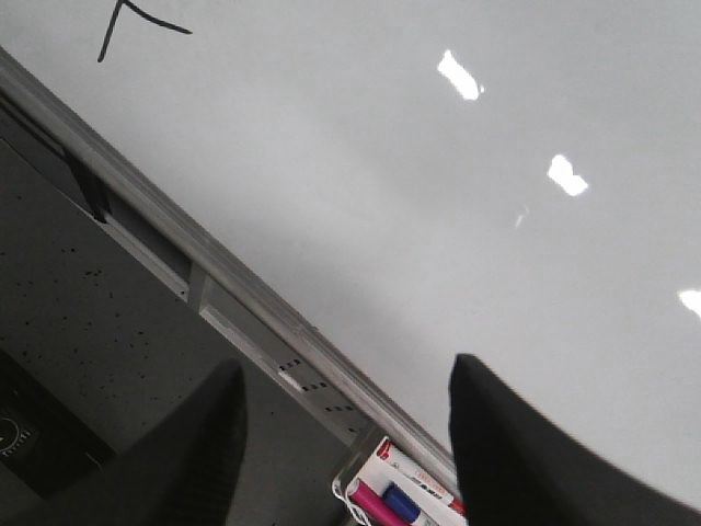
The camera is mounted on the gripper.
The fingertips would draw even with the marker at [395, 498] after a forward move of 255 millimetres.
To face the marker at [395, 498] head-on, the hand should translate 38 millimetres to the right and 285 millimetres down.
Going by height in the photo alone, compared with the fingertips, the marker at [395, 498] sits lower.
